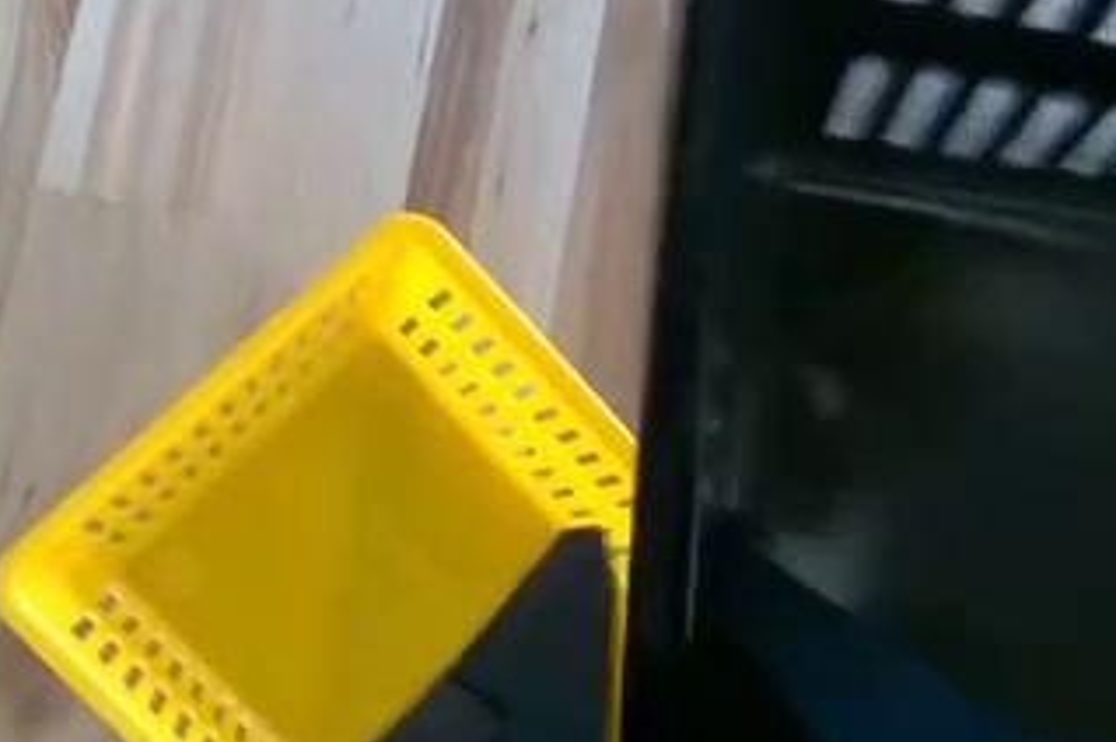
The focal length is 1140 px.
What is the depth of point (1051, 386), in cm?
15.2
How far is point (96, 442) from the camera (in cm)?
26.9
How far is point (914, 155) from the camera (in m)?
0.149
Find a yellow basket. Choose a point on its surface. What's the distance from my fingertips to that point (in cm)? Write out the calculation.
Where the fingertips would meet: pixel (646, 575), depth ≈ 10.9 cm
Yellow basket: pixel (274, 568), depth ≈ 27.8 cm
Forward = object depth − fingertip depth = 27.8 − 10.9 = 16.9 cm
Right of the fingertips ≈ -7.4 cm
Down from the fingertips ≈ 2.7 cm
Distance = √(forward² + right² + down²) = √(16.9² + (-7.4)² + 2.7²) = 18.6 cm
